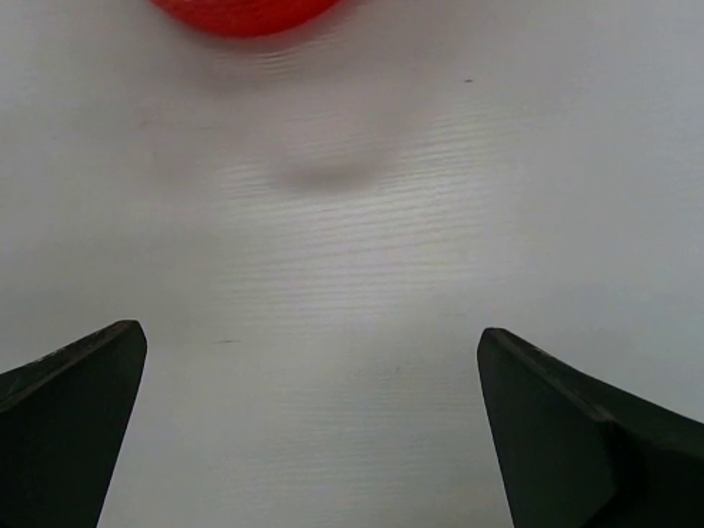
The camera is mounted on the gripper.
<question>the depth at pixel (x=614, y=96), in cm?</question>
<answer>approximately 31.5 cm</answer>
<question>what is distance of pixel (x=573, y=391) to the camera
Give it in cm.</question>
<answer>approximately 9.8 cm</answer>
<question>Give an estimate of the distance between pixel (x=573, y=391) and pixel (x=671, y=331). Give it in cm.</question>
<answer>approximately 24.2 cm</answer>
<question>Range to pixel (x=357, y=447), in cm?</question>
<answer>approximately 32.0 cm</answer>
<question>am i right that pixel (x=630, y=324) is further from camera than pixel (x=150, y=231)</question>
<answer>no</answer>
<question>Not the pixel distance, the real one: how far is pixel (x=630, y=324) from pixel (x=150, y=231), in cm?</question>
<answer>approximately 28.6 cm</answer>
<question>What's the camera depth reading for pixel (x=671, y=331), in cm?</question>
<answer>approximately 30.0 cm</answer>
<question>How far from the camera would you say pixel (x=554, y=296) is, in cm?</question>
<answer>approximately 31.0 cm</answer>
